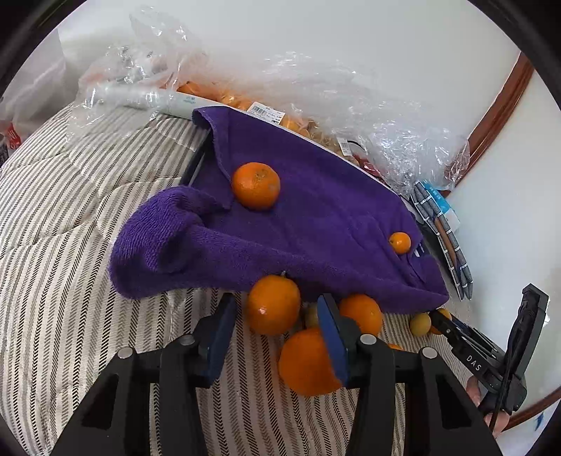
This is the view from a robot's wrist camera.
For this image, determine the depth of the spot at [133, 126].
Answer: 7.2 inches
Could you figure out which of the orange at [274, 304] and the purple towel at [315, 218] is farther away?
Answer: The purple towel
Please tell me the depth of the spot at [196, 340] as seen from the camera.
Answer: 2.9 inches
